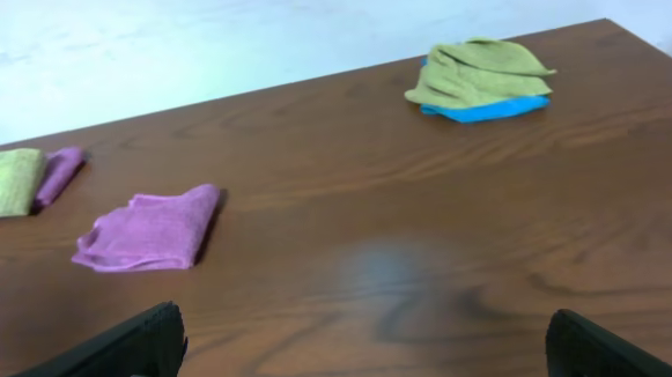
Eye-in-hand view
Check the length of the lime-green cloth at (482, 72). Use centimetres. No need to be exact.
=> 19 cm
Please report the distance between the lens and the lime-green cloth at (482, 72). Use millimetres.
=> 607 mm
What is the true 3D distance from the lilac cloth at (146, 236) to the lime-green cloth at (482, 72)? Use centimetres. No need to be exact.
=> 55 cm
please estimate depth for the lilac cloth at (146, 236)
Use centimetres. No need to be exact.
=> 48 cm
